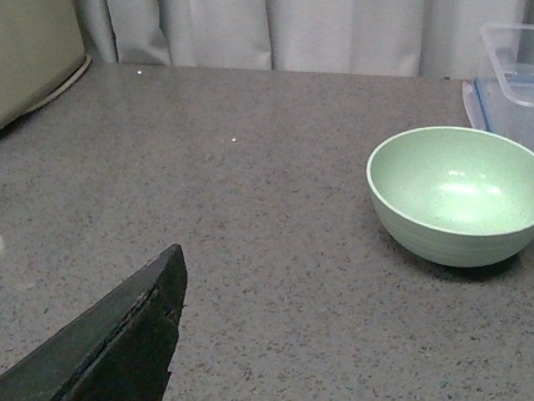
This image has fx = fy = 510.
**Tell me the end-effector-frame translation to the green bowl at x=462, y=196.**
Right 91 millimeters / down 181 millimeters / forward 270 millimeters.

